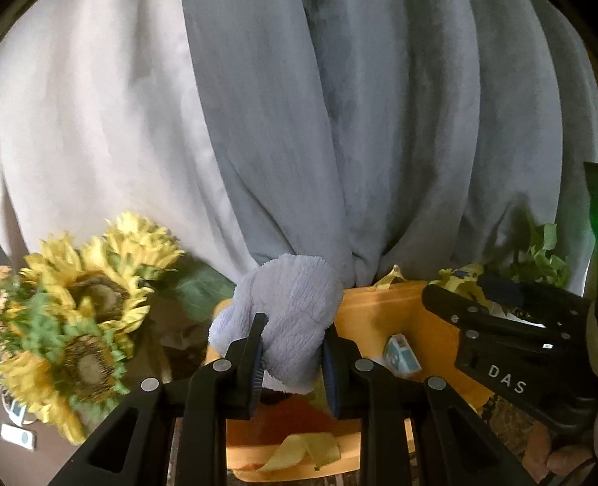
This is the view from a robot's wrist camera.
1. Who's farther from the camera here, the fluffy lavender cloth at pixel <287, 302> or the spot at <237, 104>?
spot at <237, 104>
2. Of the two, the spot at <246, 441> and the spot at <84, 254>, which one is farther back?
spot at <246, 441>
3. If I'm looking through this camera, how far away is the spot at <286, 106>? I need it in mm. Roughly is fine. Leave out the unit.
204
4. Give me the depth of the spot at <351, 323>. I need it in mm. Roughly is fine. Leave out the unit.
305
